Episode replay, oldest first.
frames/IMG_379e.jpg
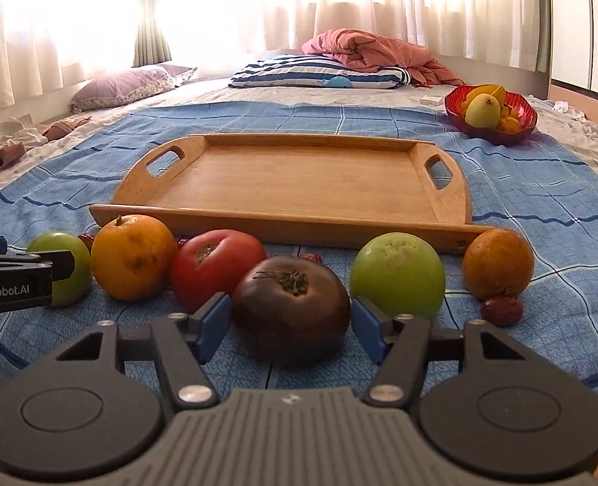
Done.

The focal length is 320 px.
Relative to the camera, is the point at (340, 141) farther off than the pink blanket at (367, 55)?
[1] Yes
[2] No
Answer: [2] No
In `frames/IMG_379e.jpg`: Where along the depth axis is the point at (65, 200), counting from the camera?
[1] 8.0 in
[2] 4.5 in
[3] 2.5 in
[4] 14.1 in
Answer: [4] 14.1 in
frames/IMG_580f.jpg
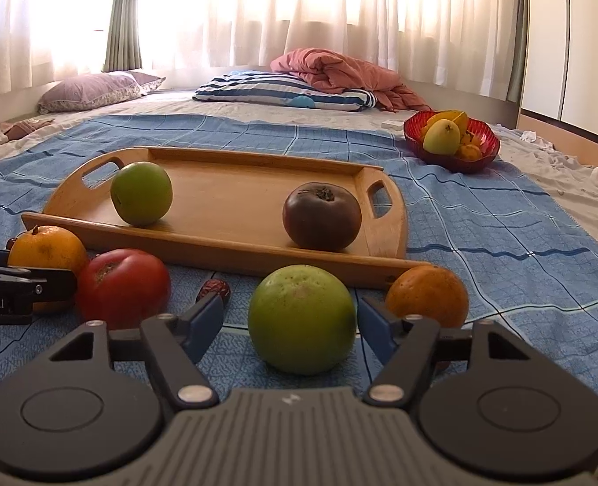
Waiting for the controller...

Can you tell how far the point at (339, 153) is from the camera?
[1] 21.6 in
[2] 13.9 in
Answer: [1] 21.6 in
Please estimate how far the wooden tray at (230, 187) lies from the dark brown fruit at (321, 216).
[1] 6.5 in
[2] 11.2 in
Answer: [1] 6.5 in
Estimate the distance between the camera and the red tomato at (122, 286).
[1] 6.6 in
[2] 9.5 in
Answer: [1] 6.6 in
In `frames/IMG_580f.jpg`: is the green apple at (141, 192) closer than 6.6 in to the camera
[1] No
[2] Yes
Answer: [1] No
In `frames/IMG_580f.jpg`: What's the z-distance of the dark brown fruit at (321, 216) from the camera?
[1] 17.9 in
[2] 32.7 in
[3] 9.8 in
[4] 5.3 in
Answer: [3] 9.8 in
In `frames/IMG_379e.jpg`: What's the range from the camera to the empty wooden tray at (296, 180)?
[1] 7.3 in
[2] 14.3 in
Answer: [2] 14.3 in
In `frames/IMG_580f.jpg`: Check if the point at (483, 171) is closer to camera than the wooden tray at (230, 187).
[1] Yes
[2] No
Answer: [2] No
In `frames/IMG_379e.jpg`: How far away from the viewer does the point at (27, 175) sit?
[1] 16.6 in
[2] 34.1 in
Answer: [1] 16.6 in
